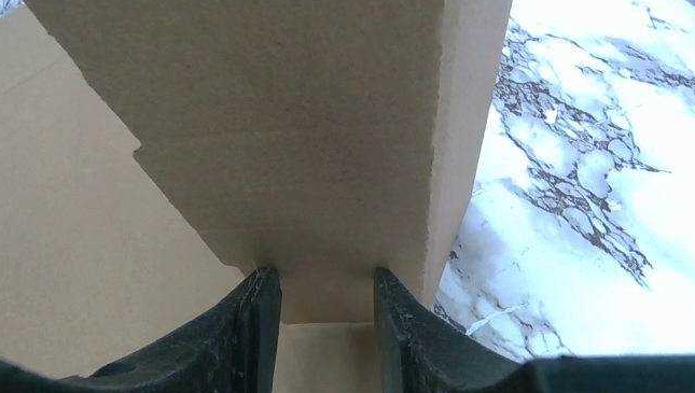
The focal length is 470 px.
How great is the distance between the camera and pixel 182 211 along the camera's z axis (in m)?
0.12

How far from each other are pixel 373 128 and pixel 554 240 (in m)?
0.15

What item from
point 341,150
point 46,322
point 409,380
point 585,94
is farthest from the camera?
point 585,94

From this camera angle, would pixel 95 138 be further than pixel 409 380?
Yes

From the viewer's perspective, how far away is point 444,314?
0.20 meters

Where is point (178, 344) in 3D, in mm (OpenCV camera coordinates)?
(-31, 27, 85)

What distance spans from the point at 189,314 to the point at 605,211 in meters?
0.19

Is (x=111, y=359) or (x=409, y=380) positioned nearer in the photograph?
(x=409, y=380)

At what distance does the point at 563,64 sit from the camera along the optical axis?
25.1 cm

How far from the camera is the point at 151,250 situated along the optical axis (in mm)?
227

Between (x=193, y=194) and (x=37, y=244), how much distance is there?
0.18m

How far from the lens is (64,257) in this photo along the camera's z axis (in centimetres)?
23.4

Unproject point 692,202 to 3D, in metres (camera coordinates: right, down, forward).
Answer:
(0.150, 0.003, 0.204)

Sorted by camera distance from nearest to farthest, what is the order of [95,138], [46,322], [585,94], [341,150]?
[341,150]
[46,322]
[585,94]
[95,138]

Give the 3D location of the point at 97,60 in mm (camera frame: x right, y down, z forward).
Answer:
(-40, -22, 75)

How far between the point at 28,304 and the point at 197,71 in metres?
0.21

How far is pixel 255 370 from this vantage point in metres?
0.10

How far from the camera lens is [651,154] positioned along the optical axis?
0.22 meters

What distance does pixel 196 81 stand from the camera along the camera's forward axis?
0.08 meters

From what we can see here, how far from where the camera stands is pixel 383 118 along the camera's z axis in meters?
0.09

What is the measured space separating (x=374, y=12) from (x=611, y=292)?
0.17 metres

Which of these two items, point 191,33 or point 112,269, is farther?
point 112,269

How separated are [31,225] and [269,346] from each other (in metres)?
0.19
